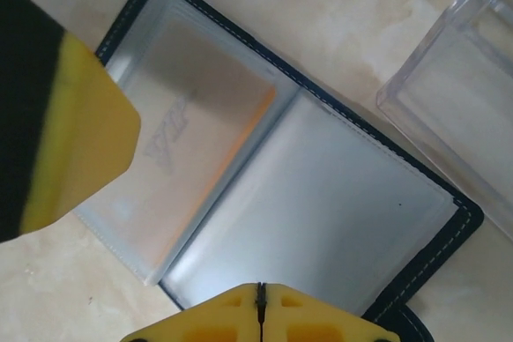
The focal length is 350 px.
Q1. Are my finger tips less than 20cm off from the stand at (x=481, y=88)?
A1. yes

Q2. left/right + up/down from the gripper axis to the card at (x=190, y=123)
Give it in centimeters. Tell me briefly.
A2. Go 2.7cm left and 3.2cm up.

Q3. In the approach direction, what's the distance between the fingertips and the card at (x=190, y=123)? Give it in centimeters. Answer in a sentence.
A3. The approach-axis offset between the TCP and the card at (x=190, y=123) is 5.7cm.

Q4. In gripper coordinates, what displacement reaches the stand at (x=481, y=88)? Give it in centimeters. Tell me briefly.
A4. Shift 7.3cm right, 4.8cm up and 4.5cm forward.

